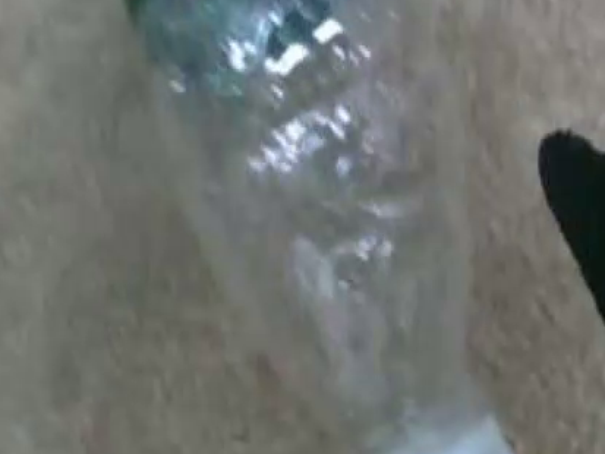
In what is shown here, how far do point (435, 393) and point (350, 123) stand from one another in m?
0.04

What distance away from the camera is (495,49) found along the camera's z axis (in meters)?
0.18

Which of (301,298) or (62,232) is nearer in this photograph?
(301,298)

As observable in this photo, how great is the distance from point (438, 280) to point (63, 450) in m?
0.09

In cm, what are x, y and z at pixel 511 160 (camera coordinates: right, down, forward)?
(4.7, -1.2, 17.2)

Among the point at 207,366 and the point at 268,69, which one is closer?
the point at 268,69

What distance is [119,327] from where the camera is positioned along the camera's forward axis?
16.8cm

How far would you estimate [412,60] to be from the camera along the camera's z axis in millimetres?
133

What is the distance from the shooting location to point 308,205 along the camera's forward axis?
13.3 centimetres

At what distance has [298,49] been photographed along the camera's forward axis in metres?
0.13

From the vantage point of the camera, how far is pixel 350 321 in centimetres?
13.3

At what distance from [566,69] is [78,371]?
0.13m

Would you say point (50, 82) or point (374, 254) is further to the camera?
point (50, 82)

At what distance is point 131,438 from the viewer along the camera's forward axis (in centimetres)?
16.4

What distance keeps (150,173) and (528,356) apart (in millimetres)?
92

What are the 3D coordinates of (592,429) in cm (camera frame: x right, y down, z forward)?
(6.0, 3.1, 16.2)

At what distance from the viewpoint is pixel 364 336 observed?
133 mm

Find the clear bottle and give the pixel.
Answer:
(255, 6)
